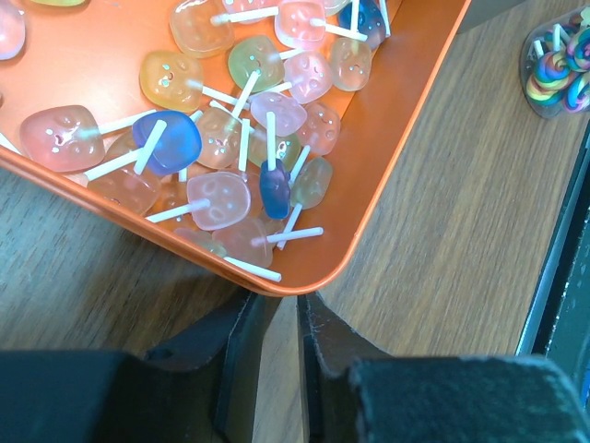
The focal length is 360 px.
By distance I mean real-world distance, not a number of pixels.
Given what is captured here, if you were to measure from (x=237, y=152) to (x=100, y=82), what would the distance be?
0.05 m

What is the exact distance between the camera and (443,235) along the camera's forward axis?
0.680 feet

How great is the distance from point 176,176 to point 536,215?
243 mm

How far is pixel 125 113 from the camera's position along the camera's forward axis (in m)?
0.12

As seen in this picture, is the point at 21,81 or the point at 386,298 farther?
the point at 386,298

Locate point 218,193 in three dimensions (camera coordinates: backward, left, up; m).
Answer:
(-0.128, 0.030, 0.011)

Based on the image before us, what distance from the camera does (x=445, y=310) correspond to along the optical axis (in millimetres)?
210

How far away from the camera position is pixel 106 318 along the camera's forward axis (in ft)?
0.42

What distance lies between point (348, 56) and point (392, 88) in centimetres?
2.9

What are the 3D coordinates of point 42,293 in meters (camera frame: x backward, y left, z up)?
(-0.119, 0.087, -0.023)

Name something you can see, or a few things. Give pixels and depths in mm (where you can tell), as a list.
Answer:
- orange tray [387, 166]: 115 mm
- clear cup [558, 64]

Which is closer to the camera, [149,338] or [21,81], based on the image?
[21,81]

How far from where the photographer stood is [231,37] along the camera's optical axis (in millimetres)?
136

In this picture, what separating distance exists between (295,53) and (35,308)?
13.4 cm

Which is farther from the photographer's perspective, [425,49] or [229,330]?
[425,49]

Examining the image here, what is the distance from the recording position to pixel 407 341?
19.7 cm

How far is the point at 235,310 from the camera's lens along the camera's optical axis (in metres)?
0.10

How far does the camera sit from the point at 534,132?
247mm
